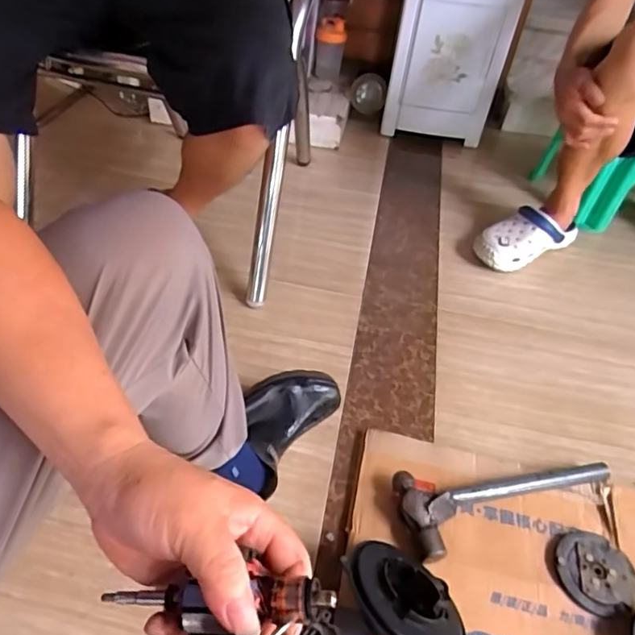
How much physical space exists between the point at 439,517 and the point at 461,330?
1.399ft

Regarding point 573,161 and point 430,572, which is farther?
point 573,161

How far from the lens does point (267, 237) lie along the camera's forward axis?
3.221 feet

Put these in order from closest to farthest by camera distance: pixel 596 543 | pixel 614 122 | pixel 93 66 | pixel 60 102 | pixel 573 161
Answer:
pixel 596 543, pixel 93 66, pixel 614 122, pixel 573 161, pixel 60 102

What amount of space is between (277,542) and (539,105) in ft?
5.468

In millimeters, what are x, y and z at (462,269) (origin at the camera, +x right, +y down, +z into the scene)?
(320, -107, 1207)

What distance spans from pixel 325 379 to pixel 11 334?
1.874ft

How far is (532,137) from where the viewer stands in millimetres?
1692

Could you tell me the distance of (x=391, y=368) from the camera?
0.980 metres

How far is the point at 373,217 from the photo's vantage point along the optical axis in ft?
4.380

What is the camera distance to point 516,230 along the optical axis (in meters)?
1.193

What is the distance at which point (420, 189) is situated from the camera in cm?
147.3

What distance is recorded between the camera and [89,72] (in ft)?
2.998

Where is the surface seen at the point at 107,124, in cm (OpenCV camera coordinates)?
(-61.9, -56.9, 154.0)

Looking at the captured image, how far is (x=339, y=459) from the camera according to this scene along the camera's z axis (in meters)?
0.842

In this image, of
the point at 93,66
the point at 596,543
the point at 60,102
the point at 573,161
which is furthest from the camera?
the point at 60,102

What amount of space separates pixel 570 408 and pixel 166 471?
846 millimetres

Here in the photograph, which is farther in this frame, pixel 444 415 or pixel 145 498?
pixel 444 415

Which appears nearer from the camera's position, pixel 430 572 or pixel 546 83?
pixel 430 572

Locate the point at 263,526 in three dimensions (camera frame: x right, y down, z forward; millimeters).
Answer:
(-31, 119, 308)

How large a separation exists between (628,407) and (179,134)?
1.262 metres

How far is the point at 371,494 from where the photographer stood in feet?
2.570

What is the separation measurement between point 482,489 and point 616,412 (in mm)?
346
